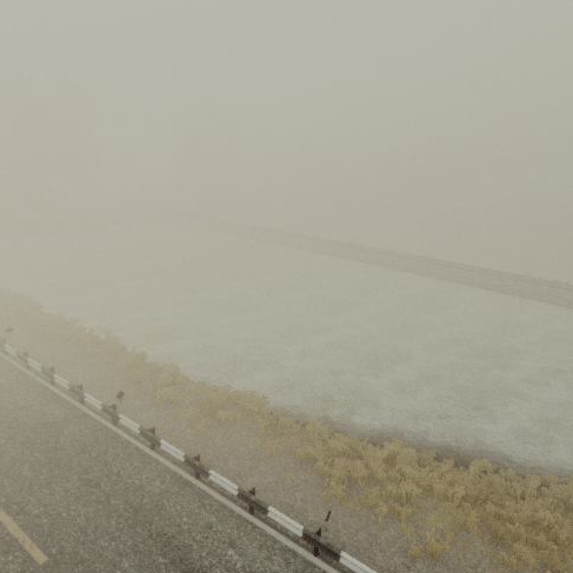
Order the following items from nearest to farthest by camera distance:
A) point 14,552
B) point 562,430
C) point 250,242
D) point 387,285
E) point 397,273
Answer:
point 14,552 < point 562,430 < point 387,285 < point 397,273 < point 250,242

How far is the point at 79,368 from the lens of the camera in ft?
55.8

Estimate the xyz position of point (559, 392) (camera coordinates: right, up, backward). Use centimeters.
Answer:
(1322, -508, -1822)

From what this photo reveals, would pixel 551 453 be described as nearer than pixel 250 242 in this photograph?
Yes

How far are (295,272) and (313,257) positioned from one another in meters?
6.00

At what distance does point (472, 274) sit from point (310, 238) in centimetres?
1871

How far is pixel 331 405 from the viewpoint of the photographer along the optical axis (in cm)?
1615

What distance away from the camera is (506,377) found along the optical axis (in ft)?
63.4

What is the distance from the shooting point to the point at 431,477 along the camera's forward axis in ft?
39.8

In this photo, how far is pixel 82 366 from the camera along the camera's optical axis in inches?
677

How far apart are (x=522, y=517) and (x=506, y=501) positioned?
505 mm

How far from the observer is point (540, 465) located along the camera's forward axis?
44.1ft

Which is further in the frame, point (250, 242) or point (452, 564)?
point (250, 242)

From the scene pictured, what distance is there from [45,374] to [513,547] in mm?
16549

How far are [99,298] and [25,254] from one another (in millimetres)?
14538

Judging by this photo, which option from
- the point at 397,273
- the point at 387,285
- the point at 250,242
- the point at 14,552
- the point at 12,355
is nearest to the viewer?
the point at 14,552

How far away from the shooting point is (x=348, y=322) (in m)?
25.0
